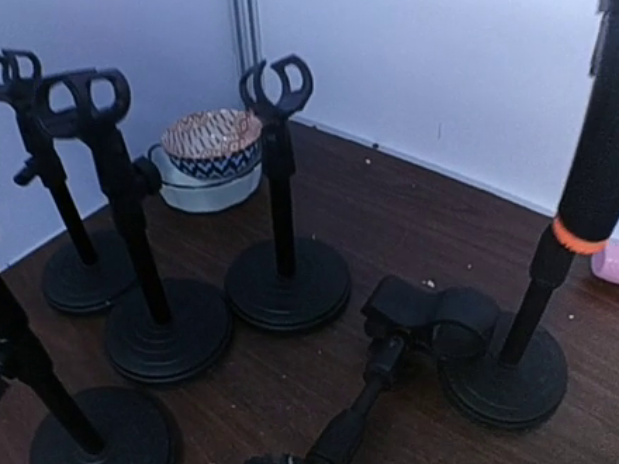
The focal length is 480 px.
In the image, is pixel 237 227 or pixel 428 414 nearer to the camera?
pixel 428 414

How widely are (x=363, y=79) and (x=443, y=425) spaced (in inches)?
17.64

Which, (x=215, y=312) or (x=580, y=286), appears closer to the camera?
(x=215, y=312)

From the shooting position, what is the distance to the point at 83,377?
0.350m

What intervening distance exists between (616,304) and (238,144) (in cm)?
42.3

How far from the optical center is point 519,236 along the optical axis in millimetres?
478

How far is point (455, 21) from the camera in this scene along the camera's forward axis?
48.8 centimetres

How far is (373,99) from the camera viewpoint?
61.6 cm

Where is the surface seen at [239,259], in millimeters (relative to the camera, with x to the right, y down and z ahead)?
(-64, 25, 435)

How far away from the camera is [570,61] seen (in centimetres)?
42.7

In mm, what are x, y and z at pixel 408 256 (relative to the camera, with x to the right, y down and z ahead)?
(96, 24, 458)

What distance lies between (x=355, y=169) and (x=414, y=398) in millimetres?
313

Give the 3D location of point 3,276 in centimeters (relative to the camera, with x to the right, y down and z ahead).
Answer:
(-32.8, 5.0, 44.0)

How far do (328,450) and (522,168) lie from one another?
417 mm

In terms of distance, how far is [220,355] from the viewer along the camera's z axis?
1.196ft

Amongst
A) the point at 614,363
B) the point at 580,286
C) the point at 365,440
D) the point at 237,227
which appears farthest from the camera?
the point at 237,227

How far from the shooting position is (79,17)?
0.464 m

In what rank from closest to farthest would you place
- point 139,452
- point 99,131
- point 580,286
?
point 99,131 < point 139,452 < point 580,286

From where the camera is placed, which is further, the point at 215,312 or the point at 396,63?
the point at 396,63

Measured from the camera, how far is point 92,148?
0.261 m

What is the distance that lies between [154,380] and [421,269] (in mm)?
260

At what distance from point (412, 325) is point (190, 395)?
0.174 metres

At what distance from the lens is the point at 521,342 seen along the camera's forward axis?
0.315 meters
